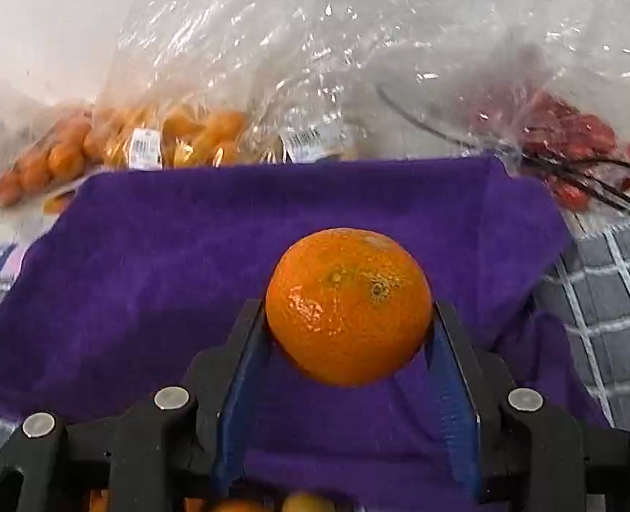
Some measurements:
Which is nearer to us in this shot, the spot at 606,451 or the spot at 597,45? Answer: The spot at 606,451
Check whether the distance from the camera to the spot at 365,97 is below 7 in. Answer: No
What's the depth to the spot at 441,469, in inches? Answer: 6.2 in
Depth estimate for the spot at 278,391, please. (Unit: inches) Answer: 9.1 in
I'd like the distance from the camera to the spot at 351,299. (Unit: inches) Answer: 4.1 in
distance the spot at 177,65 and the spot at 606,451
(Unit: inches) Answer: 15.7 in
